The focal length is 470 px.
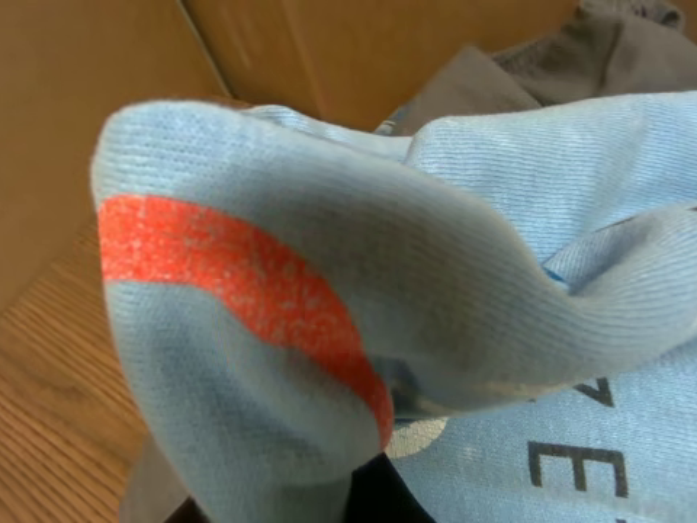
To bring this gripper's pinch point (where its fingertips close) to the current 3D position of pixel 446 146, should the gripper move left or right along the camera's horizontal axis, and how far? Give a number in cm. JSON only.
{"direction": "right", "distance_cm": 3.4}

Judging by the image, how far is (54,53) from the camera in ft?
0.964

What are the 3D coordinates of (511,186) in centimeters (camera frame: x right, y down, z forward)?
(4.1, -1.9, 12.3)

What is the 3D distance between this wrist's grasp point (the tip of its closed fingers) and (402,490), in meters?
0.036

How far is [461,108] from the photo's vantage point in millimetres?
218

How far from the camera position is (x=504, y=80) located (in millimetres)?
215

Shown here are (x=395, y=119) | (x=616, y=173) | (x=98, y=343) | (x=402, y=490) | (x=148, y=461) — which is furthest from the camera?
(x=98, y=343)

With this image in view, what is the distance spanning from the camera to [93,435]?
265 mm

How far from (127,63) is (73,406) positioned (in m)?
0.250

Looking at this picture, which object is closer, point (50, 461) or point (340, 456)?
point (340, 456)

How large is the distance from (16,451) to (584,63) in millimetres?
360

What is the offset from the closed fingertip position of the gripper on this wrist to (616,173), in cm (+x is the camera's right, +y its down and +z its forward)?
(7.8, -5.6, 3.2)

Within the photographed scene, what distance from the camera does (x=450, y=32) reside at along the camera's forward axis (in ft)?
0.824

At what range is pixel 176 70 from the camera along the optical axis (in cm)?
38.8

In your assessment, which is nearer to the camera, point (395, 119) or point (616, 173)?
point (616, 173)

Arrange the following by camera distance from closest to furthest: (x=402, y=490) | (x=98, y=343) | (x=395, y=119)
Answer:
(x=402, y=490) < (x=395, y=119) < (x=98, y=343)

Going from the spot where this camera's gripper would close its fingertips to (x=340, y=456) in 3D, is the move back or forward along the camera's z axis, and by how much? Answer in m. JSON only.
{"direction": "back", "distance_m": 0.026}

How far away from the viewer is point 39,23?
0.280 m

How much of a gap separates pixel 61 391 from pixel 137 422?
0.201 ft

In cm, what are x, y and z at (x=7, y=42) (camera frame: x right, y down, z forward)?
(-20.7, -13.3, 26.7)

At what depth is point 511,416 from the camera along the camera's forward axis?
0.112 meters

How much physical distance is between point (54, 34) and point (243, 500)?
34.3 centimetres

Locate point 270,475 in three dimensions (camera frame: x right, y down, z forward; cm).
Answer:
(-1.1, 2.9, 6.3)

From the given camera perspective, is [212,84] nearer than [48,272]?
No

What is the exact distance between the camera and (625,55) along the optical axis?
0.190 m

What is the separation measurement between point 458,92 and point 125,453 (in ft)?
0.852

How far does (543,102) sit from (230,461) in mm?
200
